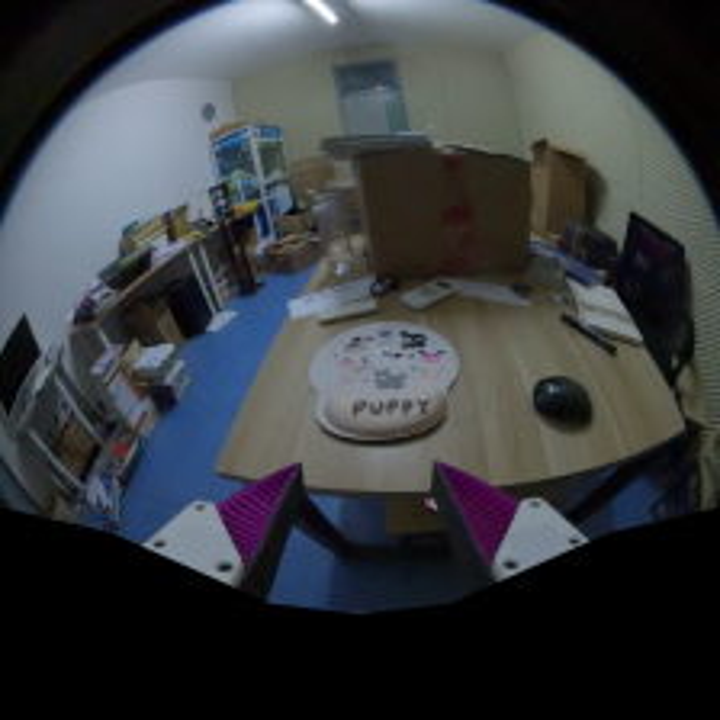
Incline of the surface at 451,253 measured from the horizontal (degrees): 89
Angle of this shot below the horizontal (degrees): 40
